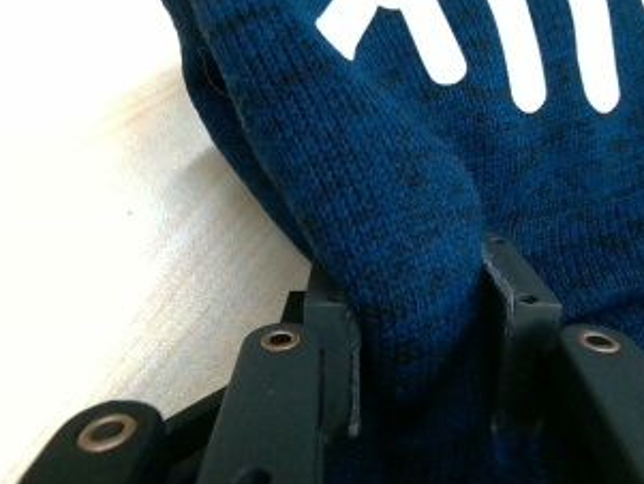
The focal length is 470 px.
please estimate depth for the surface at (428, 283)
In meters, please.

0.078 m.

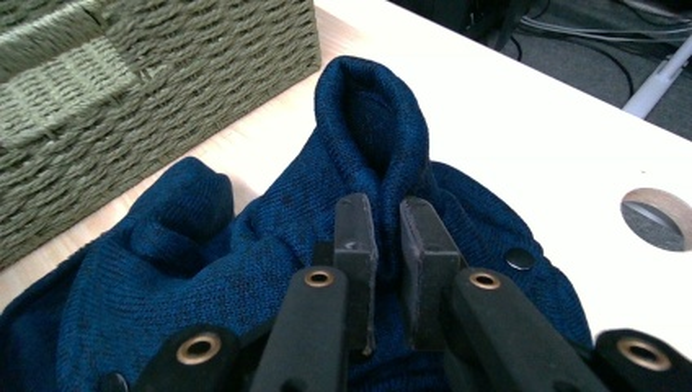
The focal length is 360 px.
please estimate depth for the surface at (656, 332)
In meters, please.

0.199 m.

